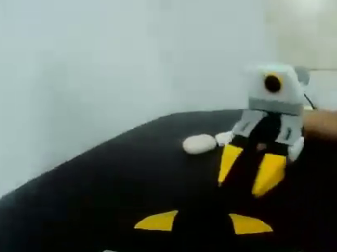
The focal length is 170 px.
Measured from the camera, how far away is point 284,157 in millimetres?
140

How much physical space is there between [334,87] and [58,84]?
3.075ft

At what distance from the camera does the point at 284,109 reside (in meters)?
0.188

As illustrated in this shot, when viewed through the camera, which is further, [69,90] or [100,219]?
[69,90]

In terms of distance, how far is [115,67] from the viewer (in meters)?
0.597

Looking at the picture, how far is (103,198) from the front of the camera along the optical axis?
9.17 inches

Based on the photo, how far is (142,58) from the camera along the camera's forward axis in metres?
0.699

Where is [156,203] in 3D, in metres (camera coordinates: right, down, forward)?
(-0.018, 0.095, 0.200)

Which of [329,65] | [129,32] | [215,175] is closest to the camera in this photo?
[215,175]

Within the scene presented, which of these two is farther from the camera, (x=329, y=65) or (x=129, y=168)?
(x=329, y=65)

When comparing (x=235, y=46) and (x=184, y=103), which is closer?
(x=235, y=46)

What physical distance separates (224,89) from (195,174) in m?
0.529

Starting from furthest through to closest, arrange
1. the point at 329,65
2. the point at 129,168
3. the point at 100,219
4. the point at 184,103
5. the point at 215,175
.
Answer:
the point at 184,103, the point at 329,65, the point at 129,168, the point at 215,175, the point at 100,219

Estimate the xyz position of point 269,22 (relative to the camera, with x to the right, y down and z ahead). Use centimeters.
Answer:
(35.7, -41.1, 49.3)

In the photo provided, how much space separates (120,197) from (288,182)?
228mm

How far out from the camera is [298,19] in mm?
420

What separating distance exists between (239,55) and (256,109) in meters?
0.491

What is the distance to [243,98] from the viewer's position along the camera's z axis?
0.656m

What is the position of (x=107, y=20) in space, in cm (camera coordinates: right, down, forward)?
(-25.0, -38.8, 53.9)

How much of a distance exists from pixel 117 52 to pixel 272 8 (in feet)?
2.016

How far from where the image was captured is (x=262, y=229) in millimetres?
72

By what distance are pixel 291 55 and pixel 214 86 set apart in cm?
35.1

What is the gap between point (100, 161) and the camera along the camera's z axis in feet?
1.281
